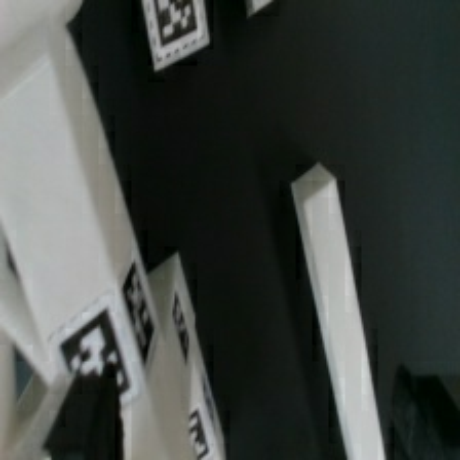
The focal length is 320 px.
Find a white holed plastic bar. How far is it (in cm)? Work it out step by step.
Position in the image: (317, 200)
Edge pixels: (320, 317), (358, 310)
Size in the image = √((358 - 320)² + (317 - 310)²) = 39 px
Actual size ≈ 2.4 cm
Depth = focal length · actual size / size in the image = 320 · 2.4 / 39 = 19.7 cm
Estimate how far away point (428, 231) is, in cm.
23.6
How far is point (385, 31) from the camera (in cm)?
21.2
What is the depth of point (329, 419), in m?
0.254
